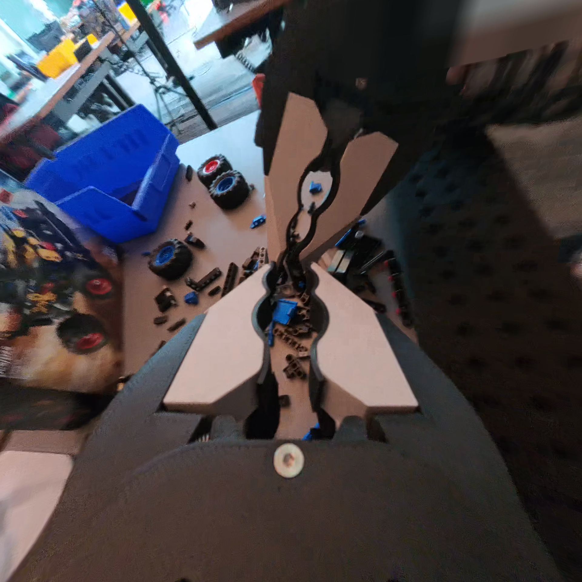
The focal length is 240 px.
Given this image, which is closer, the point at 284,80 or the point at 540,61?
the point at 284,80

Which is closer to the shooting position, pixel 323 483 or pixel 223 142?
pixel 323 483

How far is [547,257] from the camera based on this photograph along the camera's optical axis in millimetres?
164

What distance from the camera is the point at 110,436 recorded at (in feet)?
0.186

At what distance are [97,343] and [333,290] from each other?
304 mm

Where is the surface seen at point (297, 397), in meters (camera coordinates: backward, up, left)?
(-0.204, -0.089, -0.005)

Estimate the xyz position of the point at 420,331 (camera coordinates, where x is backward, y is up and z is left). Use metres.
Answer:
(-0.177, -0.029, -0.094)

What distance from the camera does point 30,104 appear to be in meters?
1.821

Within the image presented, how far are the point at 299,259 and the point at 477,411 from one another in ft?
0.443

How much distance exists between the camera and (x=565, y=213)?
2.735ft

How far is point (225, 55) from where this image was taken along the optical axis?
4.253 feet

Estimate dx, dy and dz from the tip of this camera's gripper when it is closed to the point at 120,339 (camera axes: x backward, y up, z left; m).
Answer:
(-0.162, -0.078, 0.219)

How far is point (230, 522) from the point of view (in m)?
0.041

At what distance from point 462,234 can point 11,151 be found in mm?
2976

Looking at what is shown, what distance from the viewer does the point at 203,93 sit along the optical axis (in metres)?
2.764

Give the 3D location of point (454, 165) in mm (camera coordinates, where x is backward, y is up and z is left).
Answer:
(-224, 115, -150)

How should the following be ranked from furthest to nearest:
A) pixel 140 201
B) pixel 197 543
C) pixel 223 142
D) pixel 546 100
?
pixel 223 142 → pixel 140 201 → pixel 546 100 → pixel 197 543

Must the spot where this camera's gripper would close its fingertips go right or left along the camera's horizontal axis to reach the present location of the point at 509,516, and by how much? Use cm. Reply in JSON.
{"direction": "right", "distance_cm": 4.0}

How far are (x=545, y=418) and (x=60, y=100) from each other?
2611 millimetres

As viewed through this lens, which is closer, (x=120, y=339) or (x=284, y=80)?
(x=284, y=80)

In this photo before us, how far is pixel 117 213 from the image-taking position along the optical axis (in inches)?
14.30

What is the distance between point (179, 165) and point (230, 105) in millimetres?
2431

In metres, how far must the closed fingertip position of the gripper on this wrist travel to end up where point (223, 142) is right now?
0.426

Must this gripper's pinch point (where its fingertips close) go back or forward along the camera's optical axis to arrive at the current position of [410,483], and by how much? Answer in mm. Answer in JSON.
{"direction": "back", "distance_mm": 106}

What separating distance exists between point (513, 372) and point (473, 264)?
3.00 inches

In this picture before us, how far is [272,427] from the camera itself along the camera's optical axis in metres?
0.197

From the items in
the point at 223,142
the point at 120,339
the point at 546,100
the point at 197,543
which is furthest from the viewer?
the point at 223,142
